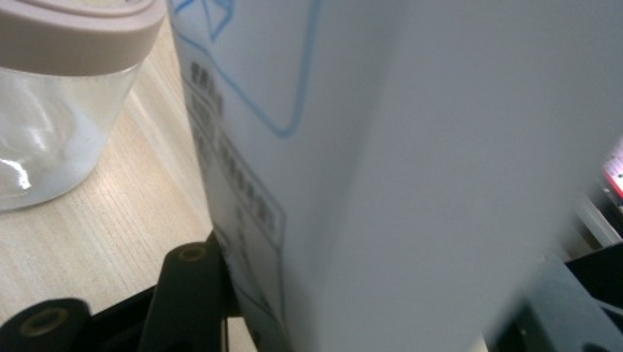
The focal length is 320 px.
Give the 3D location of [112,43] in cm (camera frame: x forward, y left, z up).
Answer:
(8.5, 5.3, 3.6)

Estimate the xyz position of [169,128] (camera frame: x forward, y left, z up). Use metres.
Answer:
(0.197, 0.088, 0.030)

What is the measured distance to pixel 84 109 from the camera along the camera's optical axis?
10.3cm

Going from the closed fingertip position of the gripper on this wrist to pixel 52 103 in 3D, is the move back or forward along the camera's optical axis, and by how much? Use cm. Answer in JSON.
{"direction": "back", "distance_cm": 2.0}

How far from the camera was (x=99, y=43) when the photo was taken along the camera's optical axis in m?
0.082

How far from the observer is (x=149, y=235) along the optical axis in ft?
0.501

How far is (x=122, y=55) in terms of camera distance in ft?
0.299

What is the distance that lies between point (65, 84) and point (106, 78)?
11 mm

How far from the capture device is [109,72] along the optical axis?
0.093 m

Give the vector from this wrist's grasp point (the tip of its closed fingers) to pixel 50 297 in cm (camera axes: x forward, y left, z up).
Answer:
(0.5, 10.5, -3.8)

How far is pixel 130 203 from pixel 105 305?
0.160 feet

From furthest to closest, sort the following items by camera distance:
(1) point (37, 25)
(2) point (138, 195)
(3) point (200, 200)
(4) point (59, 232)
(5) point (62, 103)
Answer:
(3) point (200, 200) > (2) point (138, 195) > (4) point (59, 232) > (5) point (62, 103) > (1) point (37, 25)

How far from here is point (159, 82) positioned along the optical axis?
213mm

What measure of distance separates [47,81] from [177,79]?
0.489 feet

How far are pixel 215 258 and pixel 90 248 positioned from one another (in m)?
0.095

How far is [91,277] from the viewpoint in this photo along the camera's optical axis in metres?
0.128

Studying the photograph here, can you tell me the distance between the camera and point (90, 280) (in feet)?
0.419

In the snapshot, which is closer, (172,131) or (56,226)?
(56,226)

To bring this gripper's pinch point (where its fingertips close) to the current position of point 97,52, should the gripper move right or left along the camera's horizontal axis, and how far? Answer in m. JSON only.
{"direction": "left", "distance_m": 0.065}

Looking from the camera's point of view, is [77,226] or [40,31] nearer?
[40,31]

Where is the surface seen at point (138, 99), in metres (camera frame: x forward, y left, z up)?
(0.195, 0.105, 0.047)

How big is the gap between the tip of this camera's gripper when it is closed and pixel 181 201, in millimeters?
101

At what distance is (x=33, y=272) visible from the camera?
0.386 feet

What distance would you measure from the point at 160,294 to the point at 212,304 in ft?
0.036

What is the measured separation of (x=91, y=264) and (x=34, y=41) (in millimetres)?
93

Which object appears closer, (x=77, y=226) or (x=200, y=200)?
(x=77, y=226)

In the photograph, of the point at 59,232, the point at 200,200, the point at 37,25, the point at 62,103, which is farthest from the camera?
the point at 200,200
